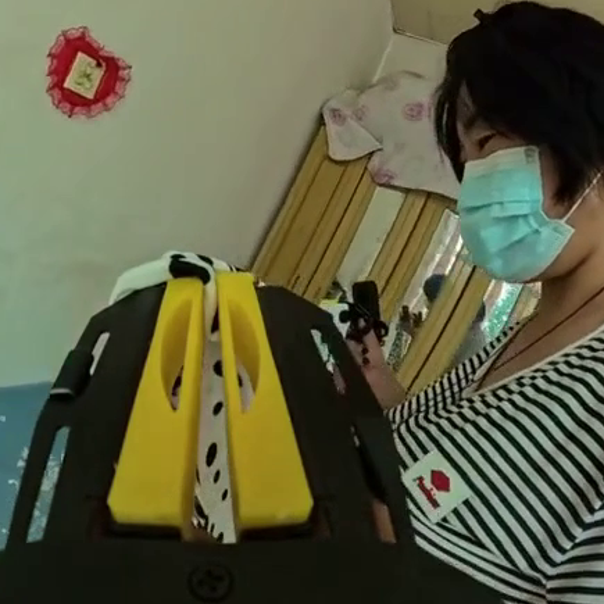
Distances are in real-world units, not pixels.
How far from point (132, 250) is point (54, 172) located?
42.3cm

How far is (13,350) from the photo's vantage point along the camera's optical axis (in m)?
0.906

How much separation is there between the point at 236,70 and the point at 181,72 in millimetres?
278

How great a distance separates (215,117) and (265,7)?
47.3 centimetres

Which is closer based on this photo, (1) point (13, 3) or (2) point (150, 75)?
(1) point (13, 3)

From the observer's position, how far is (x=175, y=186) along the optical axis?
1228 millimetres

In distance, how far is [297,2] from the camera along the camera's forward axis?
131.1 centimetres

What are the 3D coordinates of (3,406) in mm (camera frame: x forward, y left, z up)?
(855, 825, -311)

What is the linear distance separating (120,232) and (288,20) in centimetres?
108.0

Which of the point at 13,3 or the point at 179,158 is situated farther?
the point at 179,158

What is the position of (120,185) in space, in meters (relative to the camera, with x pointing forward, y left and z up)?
(1.010, 0.520, 0.343)

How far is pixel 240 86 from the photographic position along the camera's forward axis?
1.271 m

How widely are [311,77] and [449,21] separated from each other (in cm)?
121.7

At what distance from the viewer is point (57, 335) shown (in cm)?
104.5

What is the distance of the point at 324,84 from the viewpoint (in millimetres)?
1810

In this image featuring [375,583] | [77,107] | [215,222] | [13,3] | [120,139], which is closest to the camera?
[375,583]

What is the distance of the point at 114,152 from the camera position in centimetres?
93.4

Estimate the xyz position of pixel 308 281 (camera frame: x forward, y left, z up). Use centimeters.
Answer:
(187.0, -3.5, 9.9)

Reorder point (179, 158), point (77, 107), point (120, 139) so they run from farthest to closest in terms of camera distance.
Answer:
point (179, 158) > point (120, 139) > point (77, 107)

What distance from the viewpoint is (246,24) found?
3.723 ft

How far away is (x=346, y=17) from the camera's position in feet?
5.583

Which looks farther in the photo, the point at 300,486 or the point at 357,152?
the point at 357,152

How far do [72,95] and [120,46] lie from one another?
0.186 metres
